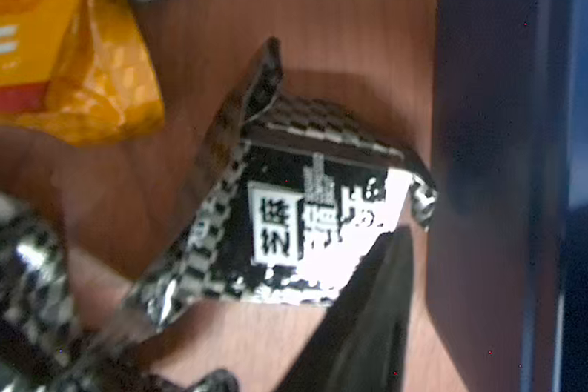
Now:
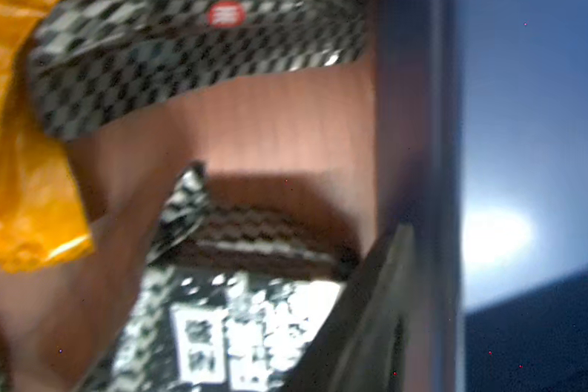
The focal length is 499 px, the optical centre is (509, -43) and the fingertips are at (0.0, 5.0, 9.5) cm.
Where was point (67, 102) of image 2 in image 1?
out of view
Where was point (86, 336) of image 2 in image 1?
[145, 224]
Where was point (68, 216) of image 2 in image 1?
[142, 83]
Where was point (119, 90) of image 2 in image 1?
out of view
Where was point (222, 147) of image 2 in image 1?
[288, 37]
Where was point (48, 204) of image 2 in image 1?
[122, 67]
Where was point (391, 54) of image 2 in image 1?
out of view
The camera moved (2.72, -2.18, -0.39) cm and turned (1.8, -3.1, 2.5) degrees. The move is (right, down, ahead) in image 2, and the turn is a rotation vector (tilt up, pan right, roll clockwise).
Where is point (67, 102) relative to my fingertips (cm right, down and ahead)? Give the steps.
In image 1: out of view, so can't triangulate
Depth by eye: about 10.2 cm
Right of the camera: about -9.1 cm
Down from the camera: about 2.8 cm
Offset = (right, down, depth) - fingertips = (-9.1, 2.8, 10.2) - (0.0, 5.0, 9.5) = (-9.1, -2.2, 0.7) cm
Between the fingers? no
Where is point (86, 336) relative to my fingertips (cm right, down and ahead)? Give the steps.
In image 1: (145, 224)
Lens distortion: small
With the camera's turn undone = (145, 224) rotated by (-1.8, 3.1, -2.5) degrees = (191, 249)
Disparity in x = 191 - 86 = 105 px
Pixels from centre = 191 - 509 = -318 px
Depth = (focal length * move right - pixels from centre * move ahead) / disparity = (499 * 2.72 - (-318) * (-0.39)) / 105 = (1357.28 - 124.02) / 105 = 1233.26 / 105 = 11.7 cm
Right of the camera: about -10.0 cm
Down from the camera: about 8.3 cm
Offset = (right, down, depth) - fingertips = (-10.0, 8.3, 11.7) - (0.0, 5.0, 9.5) = (-10.0, 3.3, 2.2) cm
Between the fingers? no
